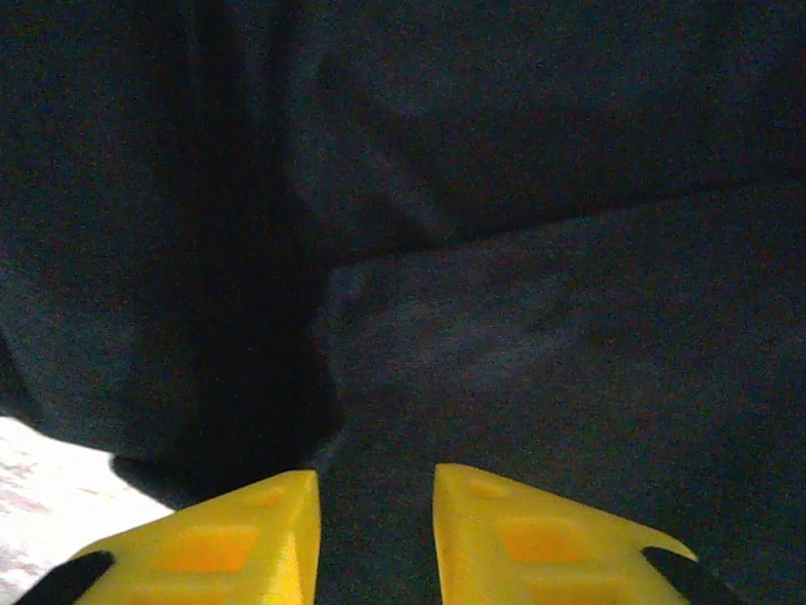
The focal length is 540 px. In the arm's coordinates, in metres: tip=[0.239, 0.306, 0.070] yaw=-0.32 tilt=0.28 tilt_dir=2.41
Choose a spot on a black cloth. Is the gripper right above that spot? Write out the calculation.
Black cloth: at (471, 212)
Where the gripper would land: (426, 356)
Gap right in the picture ≈ 0.010 m
Gap up in the picture ≈ 0.039 m
Picture right, in the arm's axes = (cos(yaw), sin(yaw)) = (cos(-0.32), sin(-0.32)) = (0.949, -0.315)
Picture up, in the arm's axes = (-sin(yaw), cos(yaw)) = (0.315, 0.949)
Move = gap right × picture right + gap up × picture up = 0.010 × (0.949, -0.315) + 0.039 × (0.315, 0.949) = (0.022, 0.034) m
New position = tip + move = (0.239, 0.306) + (0.022, 0.034) = (0.261, 0.340) m
Distance to move = √(0.022² + 0.034²) = 0.040 m
Lined up (within 0.02 m)? 0.040 ≥ 0.02, so no
